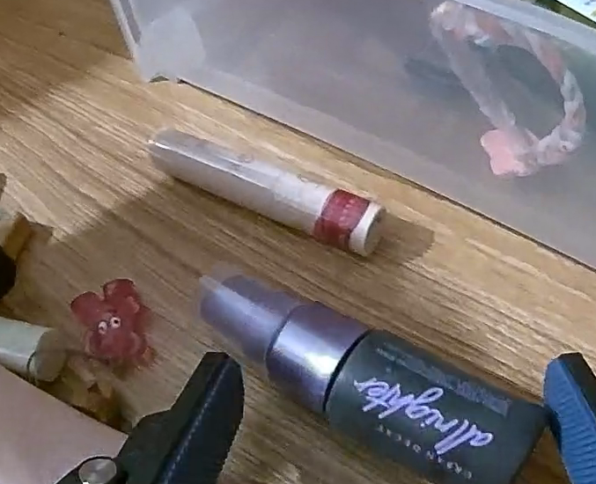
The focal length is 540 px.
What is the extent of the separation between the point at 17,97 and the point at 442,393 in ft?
0.765

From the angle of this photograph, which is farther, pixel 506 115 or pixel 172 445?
pixel 506 115

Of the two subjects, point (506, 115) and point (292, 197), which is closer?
point (506, 115)

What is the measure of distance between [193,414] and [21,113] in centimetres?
19.4

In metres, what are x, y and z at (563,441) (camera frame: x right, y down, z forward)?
(0.052, 0.041, 0.095)

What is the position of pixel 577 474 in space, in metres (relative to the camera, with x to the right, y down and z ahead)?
(0.050, 0.044, 0.085)

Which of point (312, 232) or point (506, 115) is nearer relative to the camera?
point (506, 115)

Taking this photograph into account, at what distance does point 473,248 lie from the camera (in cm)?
15.2

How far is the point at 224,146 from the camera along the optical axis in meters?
0.171

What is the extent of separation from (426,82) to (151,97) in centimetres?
12.7

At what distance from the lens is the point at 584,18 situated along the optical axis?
0.140m

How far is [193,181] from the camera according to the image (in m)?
0.173

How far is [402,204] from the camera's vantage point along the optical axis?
16.4 centimetres

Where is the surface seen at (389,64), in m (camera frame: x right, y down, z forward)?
(0.022, -0.045, 0.131)

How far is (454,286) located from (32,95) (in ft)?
0.680

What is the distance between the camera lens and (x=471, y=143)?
0.441 feet

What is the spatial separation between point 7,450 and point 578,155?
154 millimetres

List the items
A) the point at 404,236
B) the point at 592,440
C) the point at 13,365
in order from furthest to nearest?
the point at 404,236 → the point at 13,365 → the point at 592,440

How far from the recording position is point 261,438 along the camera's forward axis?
129 millimetres

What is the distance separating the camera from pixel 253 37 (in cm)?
15.8

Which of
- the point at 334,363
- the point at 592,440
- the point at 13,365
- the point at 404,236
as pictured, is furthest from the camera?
the point at 404,236

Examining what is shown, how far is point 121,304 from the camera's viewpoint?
151 millimetres

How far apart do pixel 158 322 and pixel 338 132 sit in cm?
8.0
